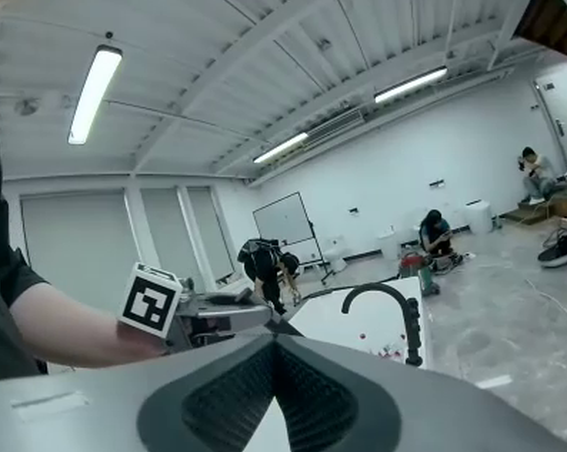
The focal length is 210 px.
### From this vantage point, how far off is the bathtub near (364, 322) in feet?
The camera is 4.2 feet from the bathtub near (364, 322).

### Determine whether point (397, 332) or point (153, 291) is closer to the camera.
It looks like point (153, 291) is nearer.

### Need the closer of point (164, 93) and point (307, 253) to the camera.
Looks like point (164, 93).

